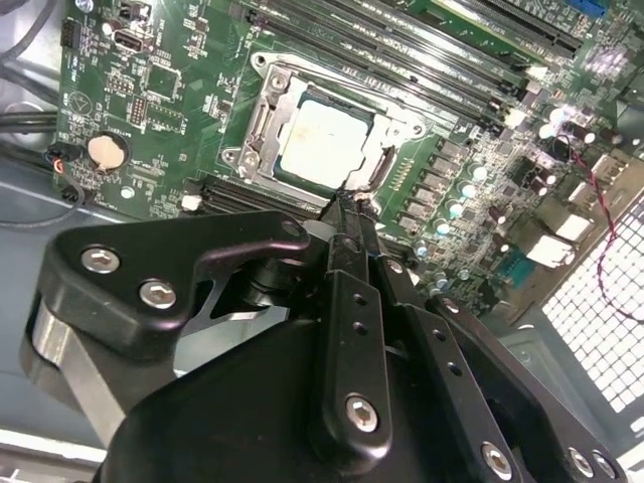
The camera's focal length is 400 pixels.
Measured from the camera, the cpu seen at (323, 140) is 22.1 centimeters away.
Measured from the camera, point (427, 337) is 9.0 centimeters away.
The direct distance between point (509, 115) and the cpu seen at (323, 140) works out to 9.8 centimeters.
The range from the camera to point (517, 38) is 19.7 centimeters.
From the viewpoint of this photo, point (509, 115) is 20.7 centimeters away.
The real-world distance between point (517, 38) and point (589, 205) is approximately 10.7 centimeters.
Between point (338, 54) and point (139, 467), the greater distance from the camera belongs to point (338, 54).
